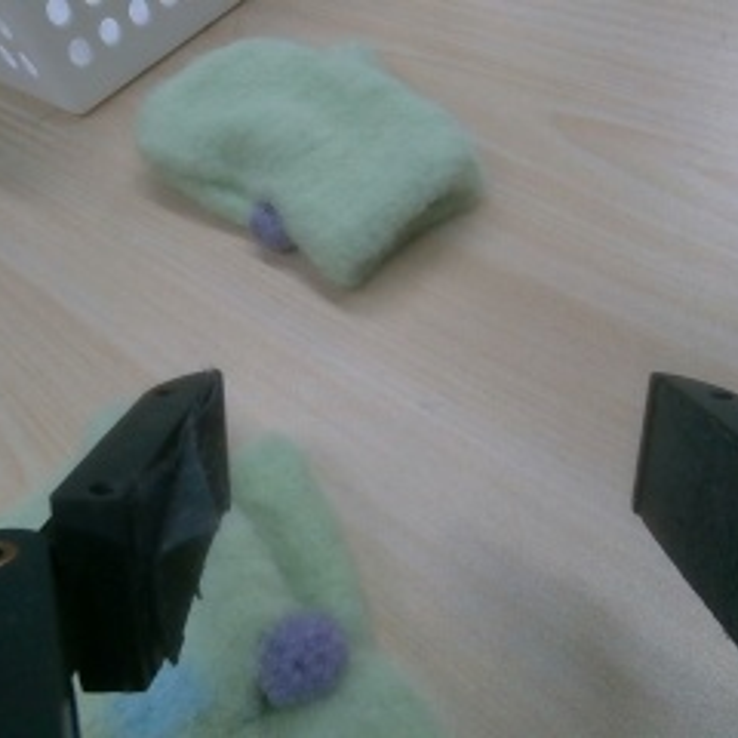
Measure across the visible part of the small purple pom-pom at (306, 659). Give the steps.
Actual size ≈ 1.7 cm
Edge pixels: (259, 659), (345, 659)
Size in pixels = 345 - 259 = 86 px
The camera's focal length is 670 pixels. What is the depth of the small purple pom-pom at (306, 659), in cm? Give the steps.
Depth = focal length · actual size / size in pixels = 670 · 1.7 / 86 = 13.2 cm
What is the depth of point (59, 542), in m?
0.067
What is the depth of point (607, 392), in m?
0.159
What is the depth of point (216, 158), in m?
0.207
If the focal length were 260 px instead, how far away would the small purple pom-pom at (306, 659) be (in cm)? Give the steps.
Depth = focal length · actual size / size in pixels = 260 · 1.7 / 86 = 5.1 cm
